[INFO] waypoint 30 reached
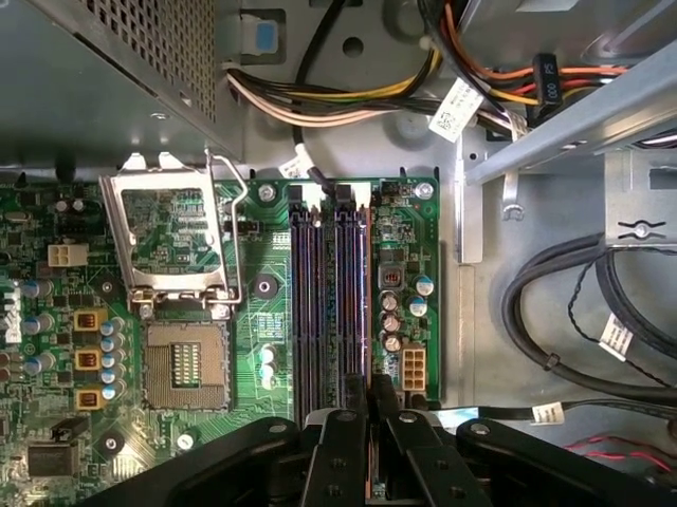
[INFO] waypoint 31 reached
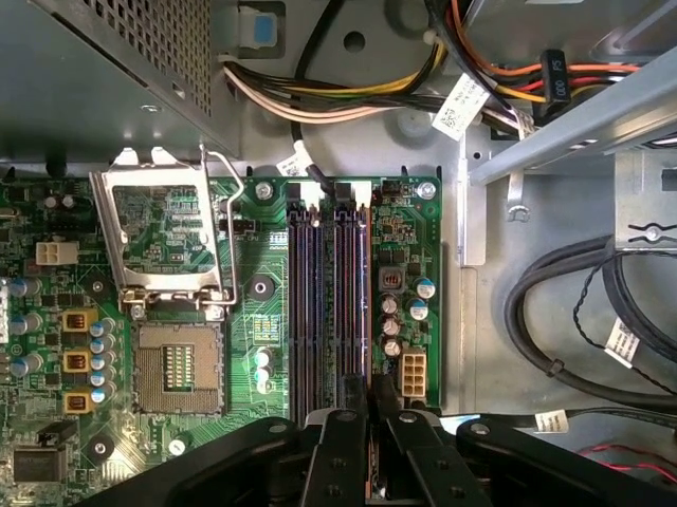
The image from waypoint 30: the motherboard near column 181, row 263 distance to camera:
195 millimeters.
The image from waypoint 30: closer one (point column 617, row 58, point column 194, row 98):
Point column 194, row 98.
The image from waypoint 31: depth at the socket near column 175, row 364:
190 millimeters.
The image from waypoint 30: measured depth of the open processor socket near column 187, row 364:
196 millimeters.
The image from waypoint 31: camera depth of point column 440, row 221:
187 millimeters.
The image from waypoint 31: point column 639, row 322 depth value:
166 millimeters.
